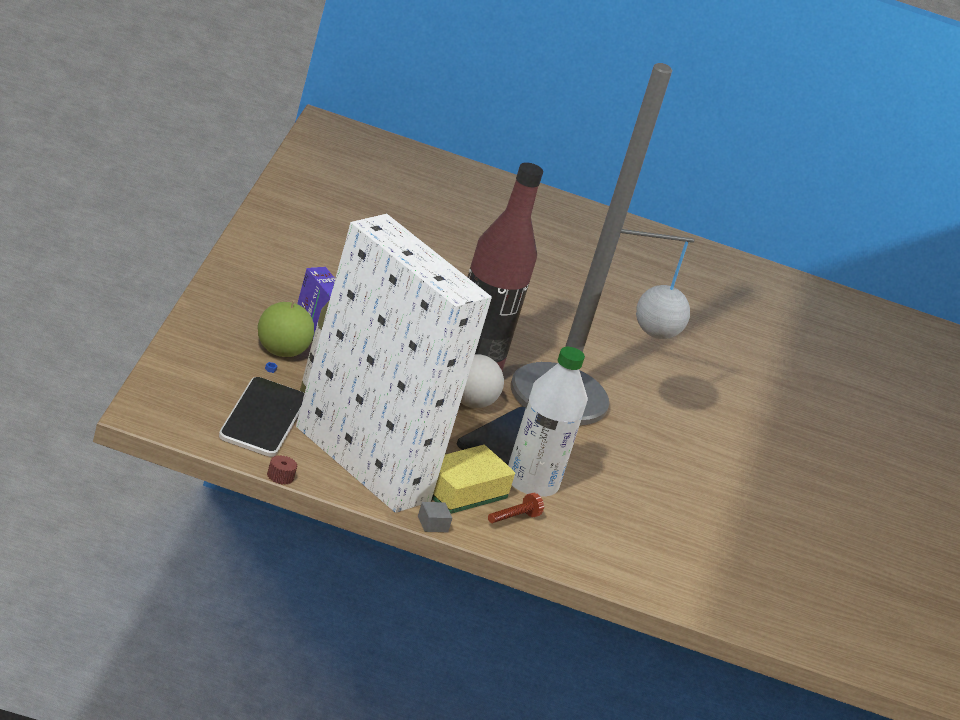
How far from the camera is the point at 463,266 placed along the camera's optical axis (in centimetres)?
438.3

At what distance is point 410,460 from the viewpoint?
381.7 cm

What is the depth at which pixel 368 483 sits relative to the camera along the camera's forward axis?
12.729ft

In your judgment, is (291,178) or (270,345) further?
(291,178)

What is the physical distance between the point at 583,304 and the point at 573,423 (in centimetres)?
21.9

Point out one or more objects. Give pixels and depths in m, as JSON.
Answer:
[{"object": "gear", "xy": [282, 469], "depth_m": 3.837}, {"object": "phone", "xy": [262, 417], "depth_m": 3.940}]

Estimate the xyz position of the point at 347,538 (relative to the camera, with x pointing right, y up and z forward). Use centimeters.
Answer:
(-20.0, -27.0, 498.3)

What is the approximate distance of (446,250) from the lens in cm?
440.7

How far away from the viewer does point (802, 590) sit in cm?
393.5

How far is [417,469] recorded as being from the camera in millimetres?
3836

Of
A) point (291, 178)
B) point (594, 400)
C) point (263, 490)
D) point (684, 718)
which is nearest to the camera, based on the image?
point (263, 490)

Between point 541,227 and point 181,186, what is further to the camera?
point 181,186

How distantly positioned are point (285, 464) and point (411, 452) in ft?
0.51

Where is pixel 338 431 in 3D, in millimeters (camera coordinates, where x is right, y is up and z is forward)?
(-168, -85, 3900)

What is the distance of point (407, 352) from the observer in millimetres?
3782

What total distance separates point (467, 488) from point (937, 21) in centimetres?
101.1

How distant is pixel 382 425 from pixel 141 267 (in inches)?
67.99

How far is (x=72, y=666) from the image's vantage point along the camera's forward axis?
179.50 inches
